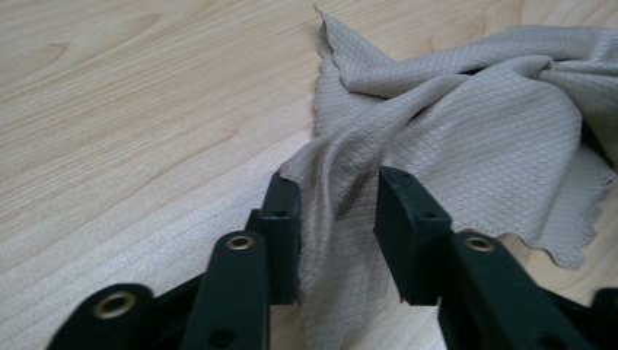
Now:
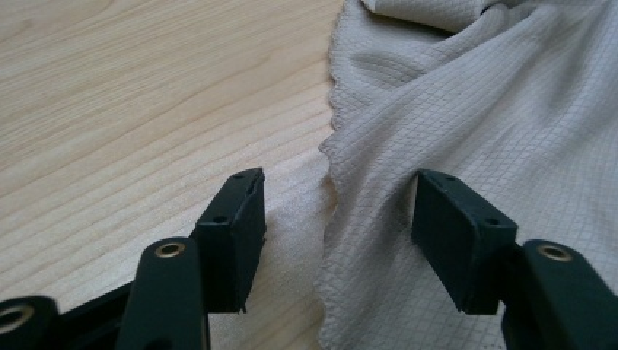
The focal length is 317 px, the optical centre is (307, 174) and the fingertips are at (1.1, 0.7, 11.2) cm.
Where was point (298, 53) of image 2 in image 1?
[268, 124]
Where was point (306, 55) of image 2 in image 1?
[276, 128]
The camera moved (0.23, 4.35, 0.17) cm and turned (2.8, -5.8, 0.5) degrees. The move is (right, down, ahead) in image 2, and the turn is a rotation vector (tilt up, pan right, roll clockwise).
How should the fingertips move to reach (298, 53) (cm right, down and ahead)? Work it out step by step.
In image 1: (268, 124)
Lens distortion: small
Without the rotation = (268, 124) rotated by (-2.8, 5.8, -0.5) degrees = (300, 140)
Parallax in y = 140 − 53 = 87 px
Pixels from centre = 140 − 174 = -34 px
Depth = (focal length × move down − pixels from centre × move ahead) / parallax = (317 × 4.35 − (-34) × 0.17) / 87 = (1378.95 − (-5.78)) / 87 = 1384.73 / 87 = 15.9 cm
Right of the camera = (x − centre x) × depth / focal length = (298 − 307) × 15.9 / 317 = -0.5 cm
Down from the camera = (y − centre y) × depth / focal length = (53 − 174) × 15.9 / 317 = -6.1 cm
Offset = (right, down, depth) − fingertips = (-0.5, -6.1, 15.9) − (1.1, 0.7, 11.2) = (-1.6, -6.8, 4.7) cm
Is that point where the fingertips would close? no
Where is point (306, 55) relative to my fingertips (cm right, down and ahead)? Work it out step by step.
In image 1: (276, 128)
Lens distortion: small
Without the rotation = (276, 128) rotated by (-2.8, 5.8, -0.5) degrees = (308, 144)
Parallax in y = 144 − 55 = 89 px
Pixels from centre = 144 − 174 = -30 px
Depth = (focal length × move down − pixels from centre × move ahead) / parallax = (317 × 4.35 − (-30) × 0.17) / 89 = (1378.95 − (-5.1)) / 89 = 1384.05 / 89 = 15.6 cm
Right of the camera = (x − centre x) × depth / focal length = (306 − 307) × 15.6 / 317 = 0.0 cm
Down from the camera = (y − centre y) × depth / focal length = (55 − 174) × 15.6 / 317 = -5.9 cm
Offset = (right, down, depth) − fingertips = (0.0, -5.9, 15.6) − (1.1, 0.7, 11.2) = (-1.1, -6.6, 4.4) cm
Is that point where the fingertips would close? no
